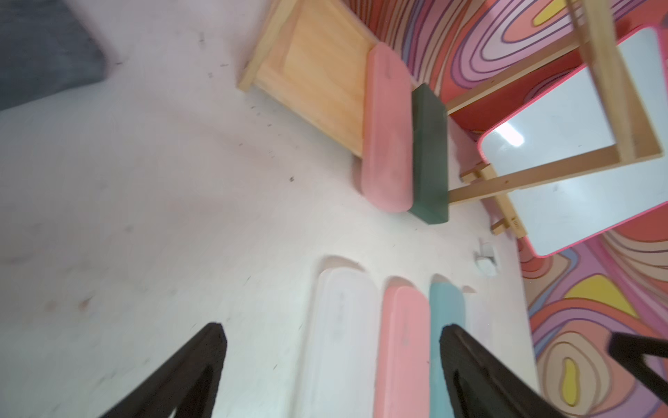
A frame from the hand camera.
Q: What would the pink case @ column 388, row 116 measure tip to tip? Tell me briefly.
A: 21.1 centimeters, roughly.
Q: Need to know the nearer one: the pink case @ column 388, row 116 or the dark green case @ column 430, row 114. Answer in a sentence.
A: The nearer one is the pink case.
